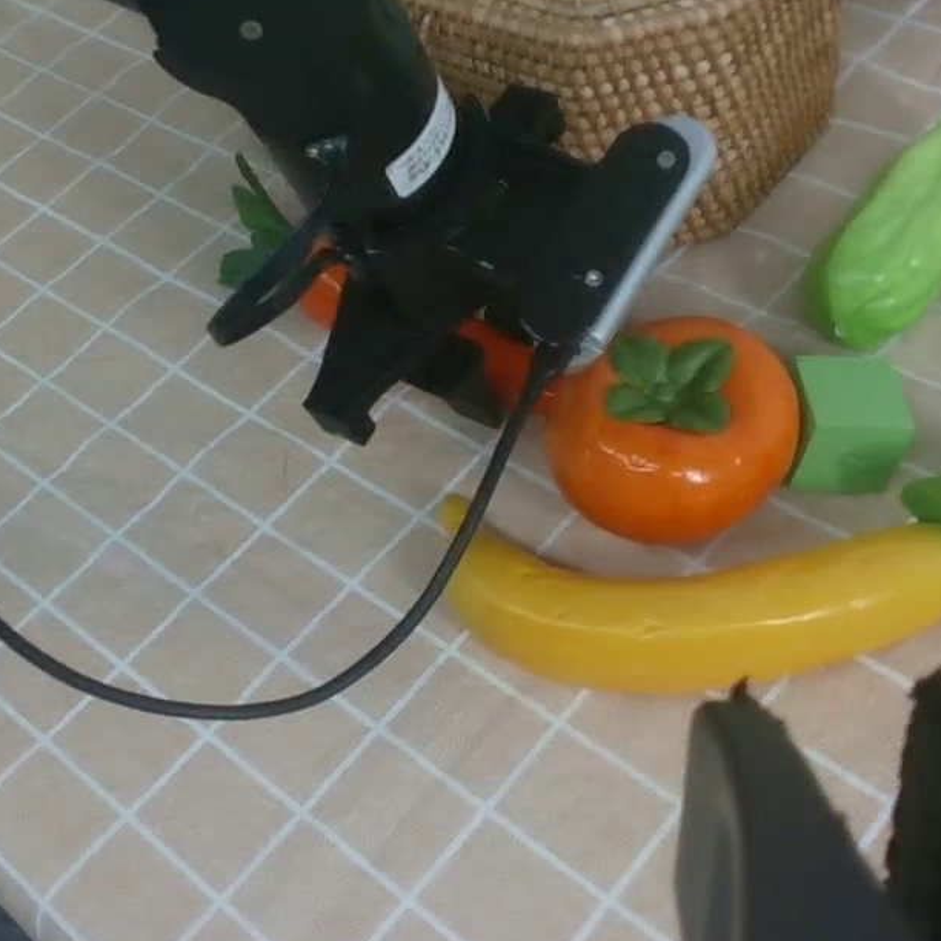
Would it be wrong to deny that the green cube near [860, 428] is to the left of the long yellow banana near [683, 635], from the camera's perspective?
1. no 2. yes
1.

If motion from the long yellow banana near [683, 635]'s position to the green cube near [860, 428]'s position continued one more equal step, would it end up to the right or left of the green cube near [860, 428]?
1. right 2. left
1.

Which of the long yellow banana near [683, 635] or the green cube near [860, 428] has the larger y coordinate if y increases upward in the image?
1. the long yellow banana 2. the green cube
2.

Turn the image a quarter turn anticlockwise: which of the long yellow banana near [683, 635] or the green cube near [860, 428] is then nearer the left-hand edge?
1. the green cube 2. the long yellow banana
1.

